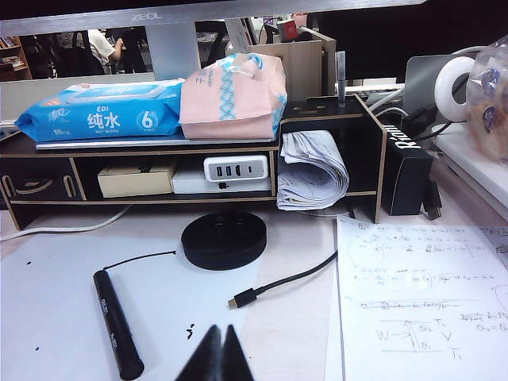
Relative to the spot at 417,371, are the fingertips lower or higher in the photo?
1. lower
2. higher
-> 2.
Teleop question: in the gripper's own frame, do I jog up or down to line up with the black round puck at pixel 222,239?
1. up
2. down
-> 2.
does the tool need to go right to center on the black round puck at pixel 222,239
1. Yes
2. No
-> 2.
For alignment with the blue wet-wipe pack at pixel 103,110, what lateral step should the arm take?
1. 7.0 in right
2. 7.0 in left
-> 2.
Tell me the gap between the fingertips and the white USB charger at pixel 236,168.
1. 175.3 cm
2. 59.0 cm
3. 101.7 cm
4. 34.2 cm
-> 4.
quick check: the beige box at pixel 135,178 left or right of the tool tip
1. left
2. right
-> 1.
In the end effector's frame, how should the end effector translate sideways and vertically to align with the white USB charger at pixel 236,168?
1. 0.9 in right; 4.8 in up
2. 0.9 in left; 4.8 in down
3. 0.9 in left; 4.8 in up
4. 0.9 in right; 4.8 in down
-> 2.
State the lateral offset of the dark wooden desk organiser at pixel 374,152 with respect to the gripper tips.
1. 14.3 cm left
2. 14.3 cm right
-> 2.
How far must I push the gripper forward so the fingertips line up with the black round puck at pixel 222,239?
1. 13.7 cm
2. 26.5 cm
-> 2.
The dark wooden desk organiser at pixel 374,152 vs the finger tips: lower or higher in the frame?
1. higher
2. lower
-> 1.
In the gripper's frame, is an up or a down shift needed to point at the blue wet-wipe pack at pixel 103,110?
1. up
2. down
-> 2.
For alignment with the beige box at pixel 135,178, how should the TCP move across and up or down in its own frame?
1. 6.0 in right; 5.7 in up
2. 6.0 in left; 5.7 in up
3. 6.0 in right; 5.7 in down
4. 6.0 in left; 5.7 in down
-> 4.
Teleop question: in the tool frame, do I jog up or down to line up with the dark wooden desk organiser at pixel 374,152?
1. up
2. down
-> 2.
